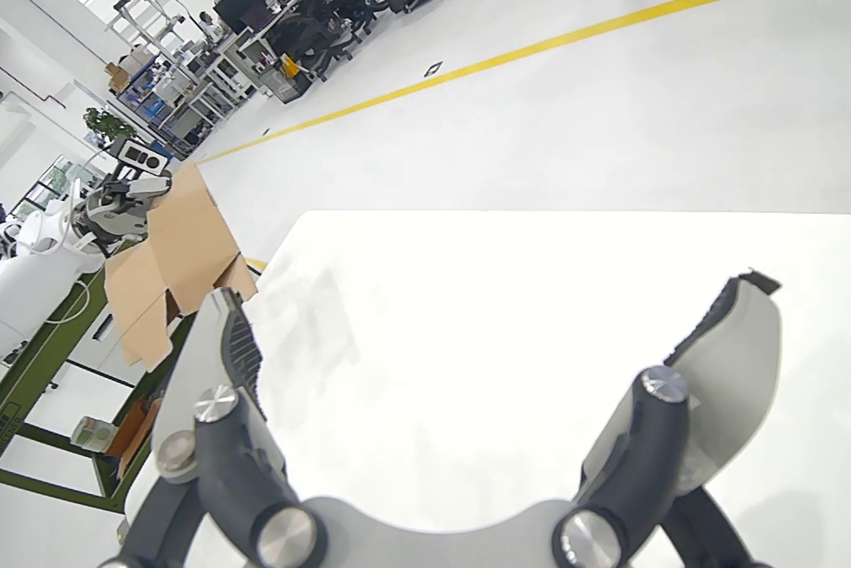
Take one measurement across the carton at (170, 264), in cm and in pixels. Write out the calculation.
Actual size ≈ 16.2 cm
Edges: (110, 309), (226, 224)
Size in pixels = √((226 - 110)² + (309 - 224)²) = 144 px
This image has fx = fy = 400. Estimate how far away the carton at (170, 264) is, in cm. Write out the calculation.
Depth = focal length × actual size / size in pixels = 400 × 16.2 / 144 = 45.0 cm
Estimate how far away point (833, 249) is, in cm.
25.7
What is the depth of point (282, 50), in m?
2.54
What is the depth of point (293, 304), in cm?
62.1
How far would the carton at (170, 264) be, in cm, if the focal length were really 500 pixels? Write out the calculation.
Depth = focal length × actual size / size in pixels = 500 × 16.2 / 144 = 56.2 cm
